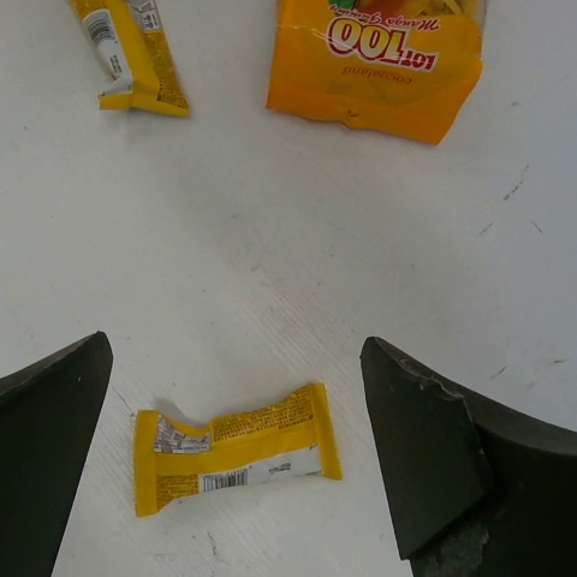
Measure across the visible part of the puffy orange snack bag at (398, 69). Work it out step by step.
True size ~ 12.8 cm
Endpoints: (272, 63), (480, 73)
Size in the image = sqrt((480 - 272)**2 + (73 - 63)**2) = 208 px
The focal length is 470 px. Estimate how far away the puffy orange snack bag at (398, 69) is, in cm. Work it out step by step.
Distance = focal length * true size / size in the image = 470 * 12.8 / 208 = 28.9 cm
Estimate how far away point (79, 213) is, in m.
0.341
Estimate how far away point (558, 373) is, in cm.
33.2
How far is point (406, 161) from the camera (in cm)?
34.8
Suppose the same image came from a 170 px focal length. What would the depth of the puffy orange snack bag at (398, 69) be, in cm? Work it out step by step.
Distance = focal length * true size / size in the image = 170 * 12.8 / 208 = 10.5 cm
